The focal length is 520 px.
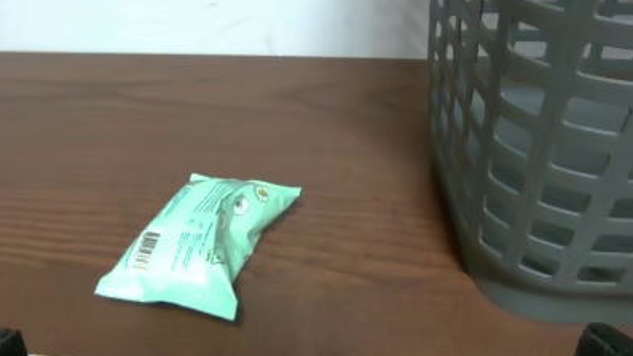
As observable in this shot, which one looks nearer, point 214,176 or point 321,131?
point 214,176

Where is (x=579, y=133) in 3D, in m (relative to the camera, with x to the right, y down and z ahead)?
(0.105, -0.018, 0.216)

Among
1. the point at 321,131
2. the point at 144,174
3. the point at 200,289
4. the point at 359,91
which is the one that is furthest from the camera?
the point at 359,91

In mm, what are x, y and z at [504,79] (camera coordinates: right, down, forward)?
(83, -44, 236)

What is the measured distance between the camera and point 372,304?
317 mm

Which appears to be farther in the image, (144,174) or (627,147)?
(144,174)

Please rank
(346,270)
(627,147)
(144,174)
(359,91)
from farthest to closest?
(359,91)
(144,174)
(346,270)
(627,147)

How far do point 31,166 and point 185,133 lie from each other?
13.4 cm

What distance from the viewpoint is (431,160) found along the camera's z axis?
44.6 cm

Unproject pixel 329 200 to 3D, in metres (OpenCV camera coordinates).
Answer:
(0.009, 0.017, 0.396)

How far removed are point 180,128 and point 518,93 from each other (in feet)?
1.05

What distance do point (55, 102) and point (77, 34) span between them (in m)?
0.14

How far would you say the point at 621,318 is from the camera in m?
0.30

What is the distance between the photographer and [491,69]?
9.63 inches

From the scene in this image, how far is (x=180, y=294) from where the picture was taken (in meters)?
0.29

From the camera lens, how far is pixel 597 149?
0.22 m

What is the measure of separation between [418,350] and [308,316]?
6.4cm

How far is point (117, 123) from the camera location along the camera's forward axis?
1.566 ft

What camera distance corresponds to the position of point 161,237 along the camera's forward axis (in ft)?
0.99

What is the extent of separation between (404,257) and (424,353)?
0.07 m

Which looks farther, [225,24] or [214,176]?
[225,24]

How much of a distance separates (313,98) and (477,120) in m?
0.27

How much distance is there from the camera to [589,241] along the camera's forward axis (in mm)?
250
